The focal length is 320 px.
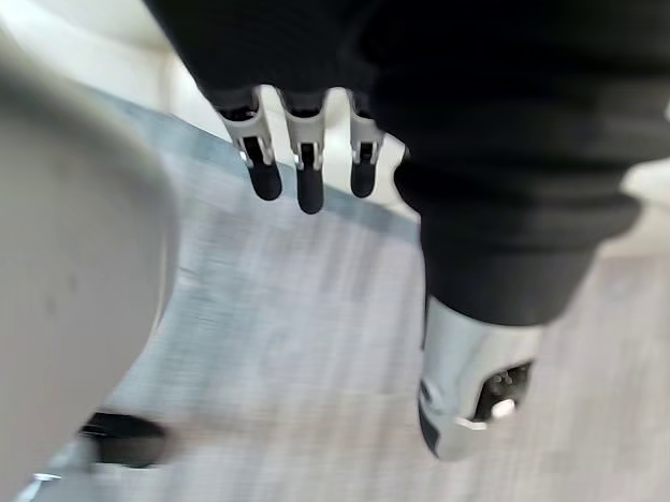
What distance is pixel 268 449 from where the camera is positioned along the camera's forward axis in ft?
1.874

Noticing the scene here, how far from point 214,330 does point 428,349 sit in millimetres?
537

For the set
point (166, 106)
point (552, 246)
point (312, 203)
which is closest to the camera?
point (552, 246)

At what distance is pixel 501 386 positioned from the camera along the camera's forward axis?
66 millimetres

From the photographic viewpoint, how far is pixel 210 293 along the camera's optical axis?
1.815ft

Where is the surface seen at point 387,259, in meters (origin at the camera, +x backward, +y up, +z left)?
(-0.713, -0.017, -0.116)

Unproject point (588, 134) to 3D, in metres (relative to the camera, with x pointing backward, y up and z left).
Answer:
(-0.045, 0.016, -0.036)

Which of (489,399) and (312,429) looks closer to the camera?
(489,399)

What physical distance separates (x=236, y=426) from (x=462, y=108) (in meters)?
0.626

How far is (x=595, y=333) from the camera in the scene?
1.027m

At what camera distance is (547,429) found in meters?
0.885

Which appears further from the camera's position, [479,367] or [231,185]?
[231,185]

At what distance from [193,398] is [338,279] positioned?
1.069ft

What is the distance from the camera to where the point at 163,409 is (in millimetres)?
507

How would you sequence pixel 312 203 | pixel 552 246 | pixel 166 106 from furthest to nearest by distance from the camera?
pixel 166 106 → pixel 312 203 → pixel 552 246

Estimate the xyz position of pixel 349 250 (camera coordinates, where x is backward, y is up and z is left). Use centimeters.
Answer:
(-67.4, 0.2, -3.1)

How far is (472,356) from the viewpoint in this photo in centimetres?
6.4

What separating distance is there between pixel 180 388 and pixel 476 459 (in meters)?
0.712

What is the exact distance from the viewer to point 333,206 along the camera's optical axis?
2.189 ft

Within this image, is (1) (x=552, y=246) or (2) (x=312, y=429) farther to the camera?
(2) (x=312, y=429)

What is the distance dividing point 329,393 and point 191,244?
378mm

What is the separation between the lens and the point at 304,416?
1.981 ft

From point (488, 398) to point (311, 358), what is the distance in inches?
22.93
